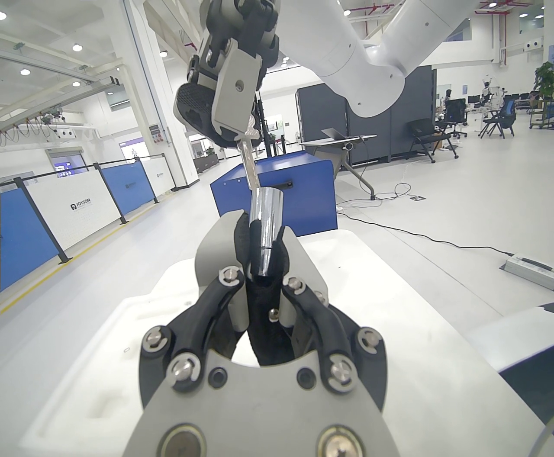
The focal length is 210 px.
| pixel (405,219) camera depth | 190 cm. |
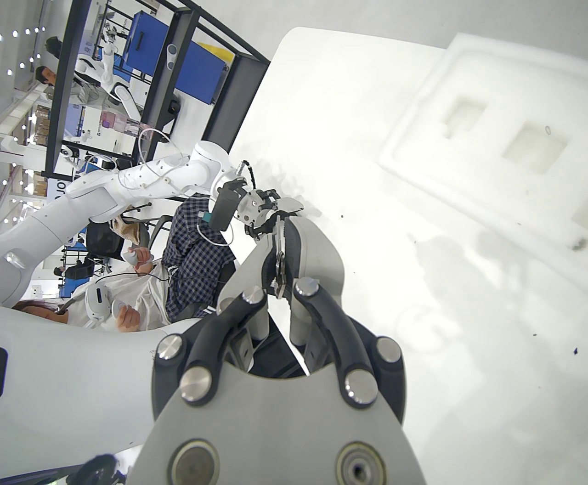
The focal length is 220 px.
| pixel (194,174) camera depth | 47 cm. |
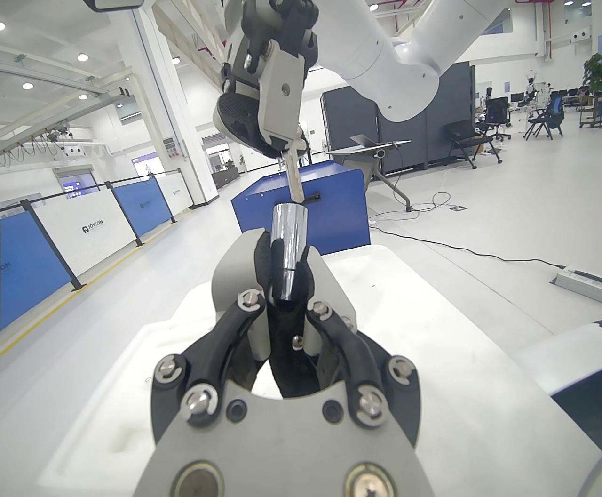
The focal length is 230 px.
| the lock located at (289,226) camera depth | 13 cm. |
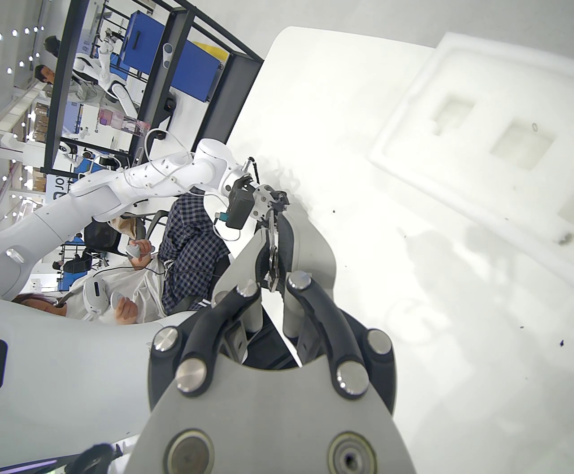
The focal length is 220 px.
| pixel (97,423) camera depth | 31 cm. |
